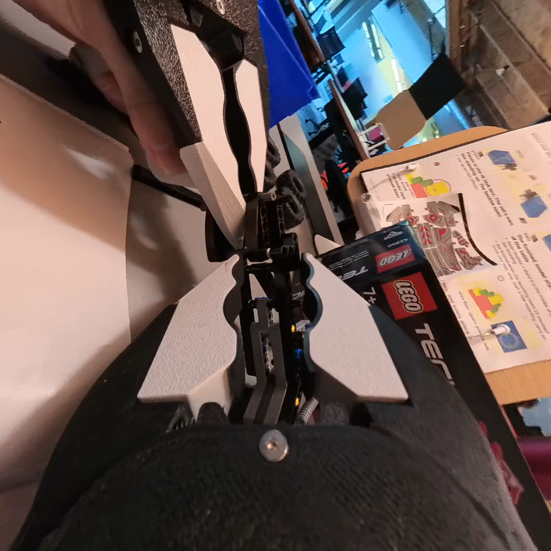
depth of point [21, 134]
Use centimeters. 12.5 cm.
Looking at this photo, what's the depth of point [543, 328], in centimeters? 26.5 cm.
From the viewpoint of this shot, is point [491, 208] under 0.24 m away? Nope.
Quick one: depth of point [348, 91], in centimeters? 391.7 cm.
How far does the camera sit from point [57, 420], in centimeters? 8.4 cm.
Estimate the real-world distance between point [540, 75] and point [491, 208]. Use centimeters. 635.5 cm.
